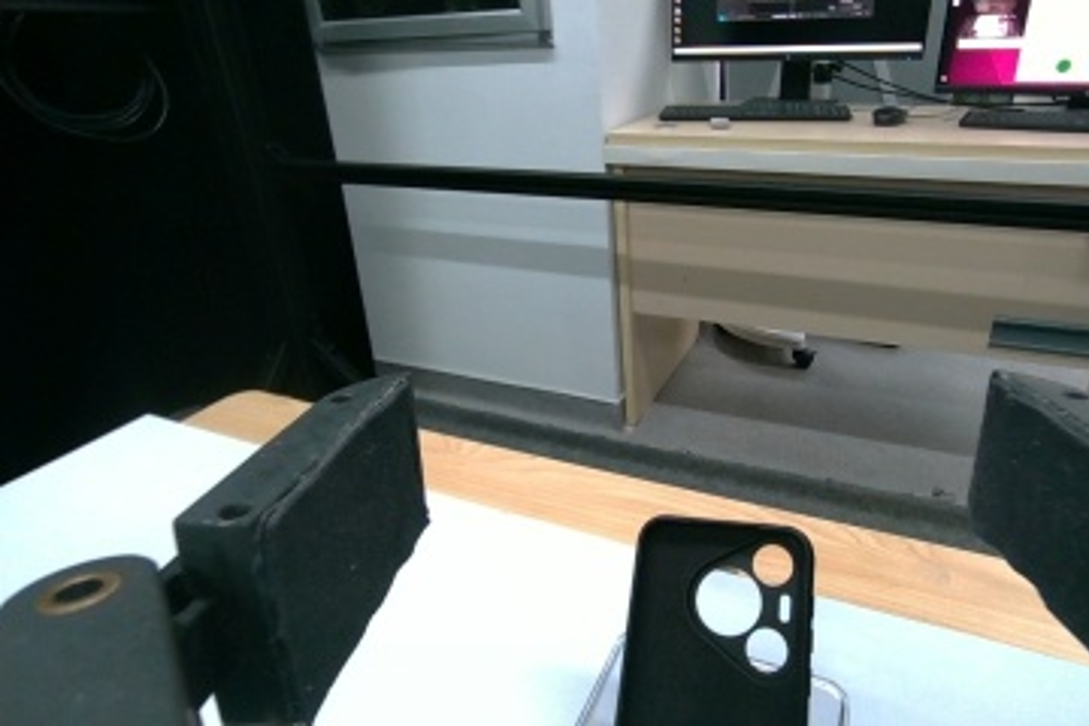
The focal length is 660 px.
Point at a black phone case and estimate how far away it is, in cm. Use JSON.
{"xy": [691, 679], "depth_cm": 27.7}
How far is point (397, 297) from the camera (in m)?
1.817
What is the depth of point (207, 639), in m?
0.061
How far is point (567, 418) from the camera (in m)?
1.793
